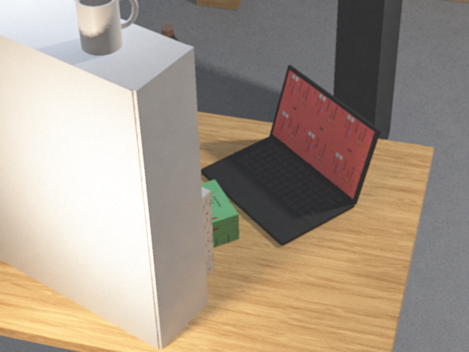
> What depth would a depth sensor at the camera report for the laptop @ (300,163) in m?
2.50m
> How far off is the surface at (124,111) from whoever took this picture in m?
1.72m
> distance the laptop @ (300,163) and the surface at (129,6)
I need it in m.
2.23m
> For this image, determine the depth of the surface at (45,85). I need it in m.
1.82m
> what is distance of the surface at (129,6) to the camera
I need it in m.
4.53m
> Of the two, the surface at (394,126) and the surface at (197,286), which one is farther back?
the surface at (394,126)
> camera distance: the surface at (457,191) less than the surface at (288,223)? Return a boolean.
false
> Between the surface at (45,85) and the surface at (124,111), how far is it in m?
0.18m
